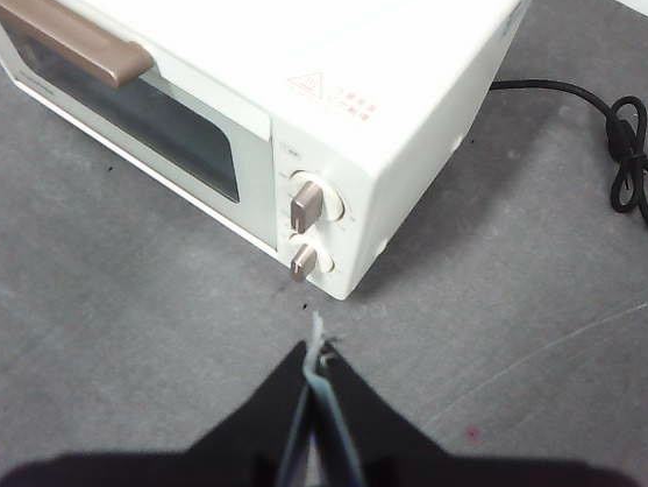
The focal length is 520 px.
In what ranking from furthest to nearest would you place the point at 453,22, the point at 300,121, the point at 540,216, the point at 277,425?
the point at 540,216 > the point at 453,22 > the point at 300,121 > the point at 277,425

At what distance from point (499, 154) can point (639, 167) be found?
11.8 centimetres

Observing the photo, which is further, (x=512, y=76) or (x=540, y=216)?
(x=512, y=76)

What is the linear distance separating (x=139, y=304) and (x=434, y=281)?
244 mm

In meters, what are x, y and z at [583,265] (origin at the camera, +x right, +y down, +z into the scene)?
(0.226, 0.019, 0.464)

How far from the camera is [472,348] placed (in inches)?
16.60

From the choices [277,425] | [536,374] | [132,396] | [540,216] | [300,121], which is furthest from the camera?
[540,216]

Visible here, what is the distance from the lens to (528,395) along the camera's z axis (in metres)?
0.407

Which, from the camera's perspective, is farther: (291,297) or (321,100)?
(291,297)

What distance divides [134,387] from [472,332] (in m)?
0.268

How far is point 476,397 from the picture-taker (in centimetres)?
40.4

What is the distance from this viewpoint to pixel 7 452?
36.1 centimetres

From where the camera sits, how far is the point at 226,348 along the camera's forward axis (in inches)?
16.05

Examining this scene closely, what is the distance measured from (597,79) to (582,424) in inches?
14.37

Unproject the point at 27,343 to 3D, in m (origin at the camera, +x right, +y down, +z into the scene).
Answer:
(-0.226, 0.076, 0.397)

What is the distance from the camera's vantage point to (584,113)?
0.544m

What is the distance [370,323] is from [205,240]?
157 mm

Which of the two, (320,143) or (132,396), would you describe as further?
(132,396)

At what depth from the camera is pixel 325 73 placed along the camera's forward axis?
271 mm

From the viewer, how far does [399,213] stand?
15.19 inches

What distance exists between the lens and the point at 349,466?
81 millimetres

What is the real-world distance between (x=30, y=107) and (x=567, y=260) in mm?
512

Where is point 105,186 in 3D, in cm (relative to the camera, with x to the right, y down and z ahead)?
(-19.4, -5.0, 46.4)
